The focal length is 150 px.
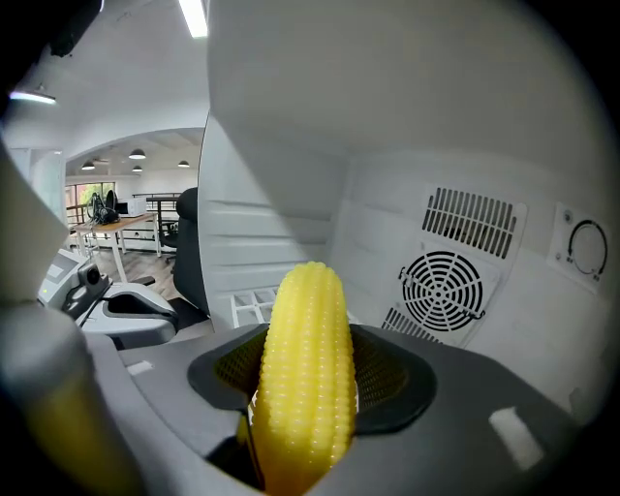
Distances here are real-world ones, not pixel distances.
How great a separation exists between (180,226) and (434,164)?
3.215 ft

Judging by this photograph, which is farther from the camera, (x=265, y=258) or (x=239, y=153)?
(x=265, y=258)

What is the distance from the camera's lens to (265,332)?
8.8cm

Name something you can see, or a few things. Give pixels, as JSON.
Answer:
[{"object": "back-wall fan", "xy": [447, 283]}]

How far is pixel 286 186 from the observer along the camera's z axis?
0.184 m

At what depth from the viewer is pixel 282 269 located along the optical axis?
229 mm

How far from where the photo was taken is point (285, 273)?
0.770 ft

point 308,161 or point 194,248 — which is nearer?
point 308,161

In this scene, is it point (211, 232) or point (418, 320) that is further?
point (211, 232)

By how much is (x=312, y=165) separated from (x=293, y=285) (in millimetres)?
166

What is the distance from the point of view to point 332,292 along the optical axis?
0.103 meters

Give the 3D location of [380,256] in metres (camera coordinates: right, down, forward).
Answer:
(0.096, 0.010, 0.187)

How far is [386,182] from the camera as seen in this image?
0.569 ft

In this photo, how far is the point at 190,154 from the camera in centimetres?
226.1

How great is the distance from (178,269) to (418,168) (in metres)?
1.012

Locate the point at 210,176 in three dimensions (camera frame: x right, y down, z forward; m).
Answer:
(-0.114, -0.083, 0.140)

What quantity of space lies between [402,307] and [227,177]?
26.2cm

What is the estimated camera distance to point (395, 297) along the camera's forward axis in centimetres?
16.5
